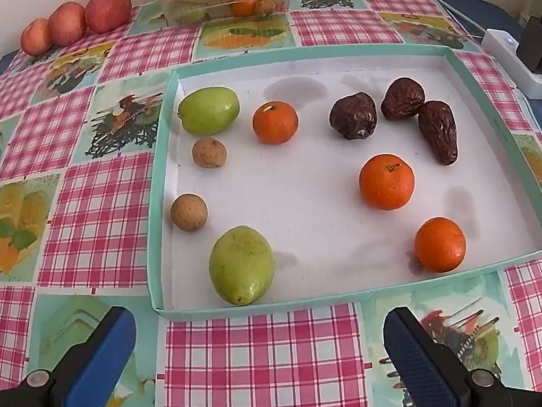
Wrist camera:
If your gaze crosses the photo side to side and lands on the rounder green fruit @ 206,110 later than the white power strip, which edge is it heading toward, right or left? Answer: left
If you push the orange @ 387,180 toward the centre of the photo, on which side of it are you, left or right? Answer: right
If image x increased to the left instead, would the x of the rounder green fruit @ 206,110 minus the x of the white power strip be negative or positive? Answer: positive
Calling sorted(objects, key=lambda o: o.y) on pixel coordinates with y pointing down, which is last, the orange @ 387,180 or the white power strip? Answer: the orange
